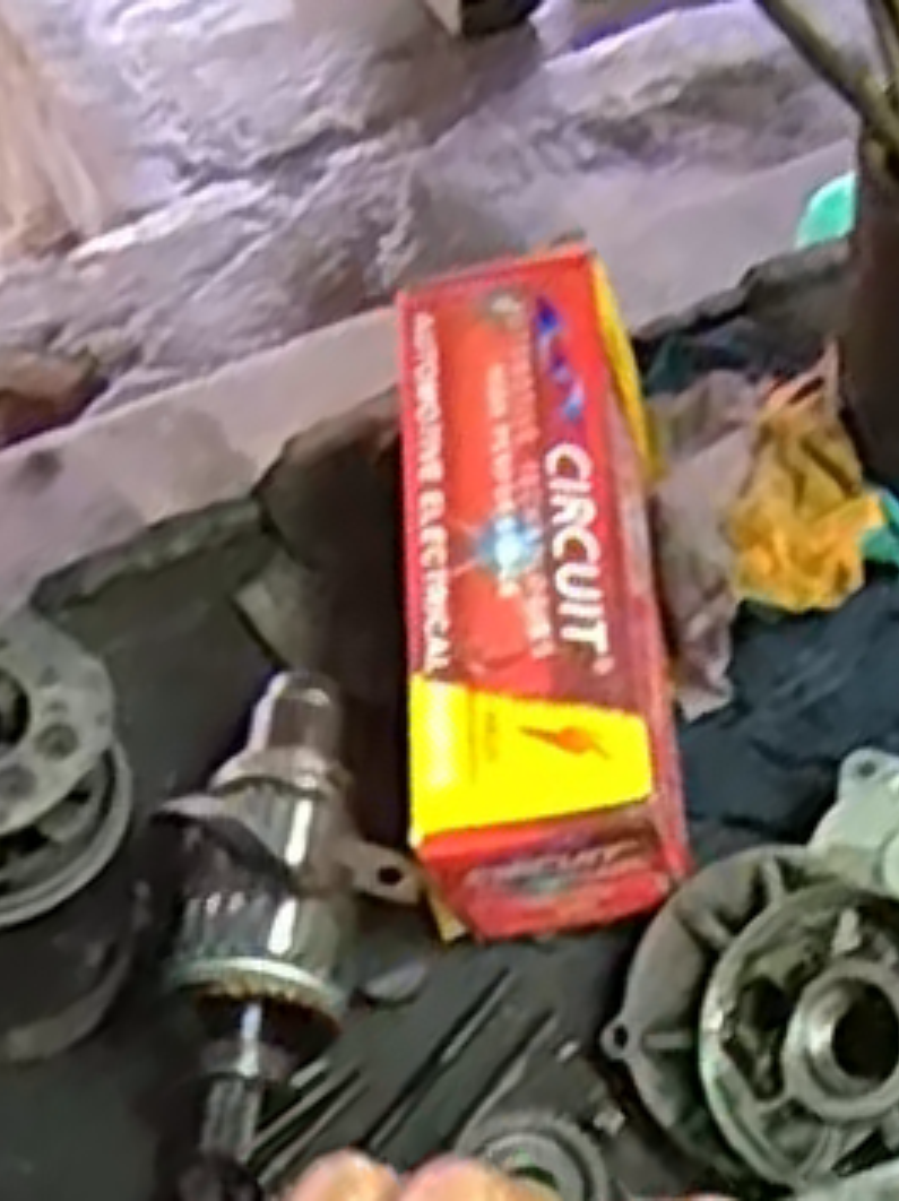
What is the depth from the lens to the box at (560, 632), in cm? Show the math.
Edges: (490, 261), (560, 933)
Actual size across the line of sight ~ 20.7 cm
Size in pixels = sqrt((560 - 490)**2 + (933 - 261)**2) = 676 px
Focal length ~ 2080 px
Distance = focal length * actual size / size in pixels = 2080 * 20.7 / 676 = 63.7 cm
